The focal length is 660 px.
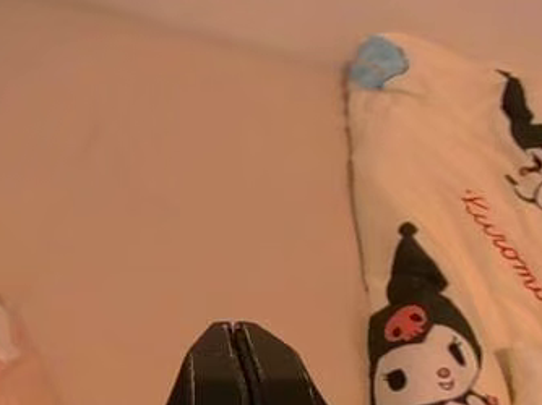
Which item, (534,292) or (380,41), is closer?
(534,292)

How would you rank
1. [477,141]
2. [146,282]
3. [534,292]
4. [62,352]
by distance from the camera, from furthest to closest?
[477,141] > [534,292] > [146,282] > [62,352]

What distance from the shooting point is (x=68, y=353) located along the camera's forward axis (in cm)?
49.5

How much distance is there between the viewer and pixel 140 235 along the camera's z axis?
0.615 m

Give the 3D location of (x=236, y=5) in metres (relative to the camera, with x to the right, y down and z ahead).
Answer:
(-0.048, -0.263, 0.897)

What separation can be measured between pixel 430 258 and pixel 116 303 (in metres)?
0.293

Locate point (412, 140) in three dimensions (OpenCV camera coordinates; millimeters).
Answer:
(162, -71, 793)

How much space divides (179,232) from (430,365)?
25.8 centimetres

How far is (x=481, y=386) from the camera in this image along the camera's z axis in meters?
0.547

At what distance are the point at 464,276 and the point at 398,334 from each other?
9.9cm

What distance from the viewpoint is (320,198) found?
2.415 feet

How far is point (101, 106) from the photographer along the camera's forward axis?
758mm

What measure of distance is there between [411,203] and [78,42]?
461mm

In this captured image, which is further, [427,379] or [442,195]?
[442,195]

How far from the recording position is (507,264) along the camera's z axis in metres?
0.693

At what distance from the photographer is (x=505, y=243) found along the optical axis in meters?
0.717

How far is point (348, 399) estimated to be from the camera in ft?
1.813

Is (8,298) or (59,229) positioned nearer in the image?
(8,298)

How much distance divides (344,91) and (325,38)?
0.277ft

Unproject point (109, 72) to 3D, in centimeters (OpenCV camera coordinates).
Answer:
(-19.9, -16.2, 80.6)

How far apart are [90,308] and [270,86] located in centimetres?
43.8

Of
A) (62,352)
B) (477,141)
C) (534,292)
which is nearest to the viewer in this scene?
(62,352)

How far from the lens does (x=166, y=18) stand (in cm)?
90.7
